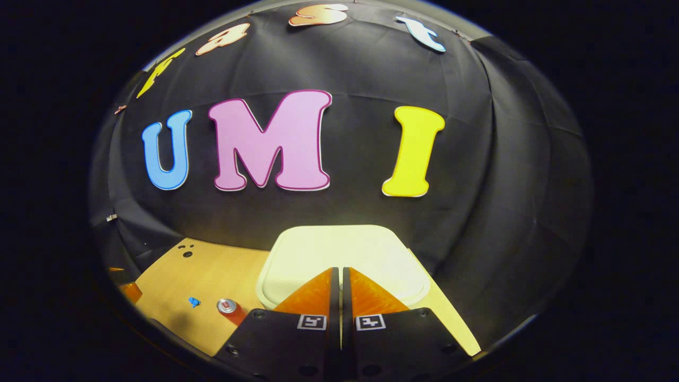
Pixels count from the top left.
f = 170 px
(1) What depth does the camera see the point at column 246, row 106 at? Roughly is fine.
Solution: 0.34 m
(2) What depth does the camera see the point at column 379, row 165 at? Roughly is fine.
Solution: 0.44 m
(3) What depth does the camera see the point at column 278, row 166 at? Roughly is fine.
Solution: 0.42 m
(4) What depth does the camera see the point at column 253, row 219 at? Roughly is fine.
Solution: 0.51 m
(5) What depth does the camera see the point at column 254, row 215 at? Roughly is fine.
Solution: 0.50 m
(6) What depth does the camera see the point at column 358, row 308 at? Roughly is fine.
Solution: 0.08 m
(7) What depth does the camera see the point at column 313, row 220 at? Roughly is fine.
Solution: 0.51 m
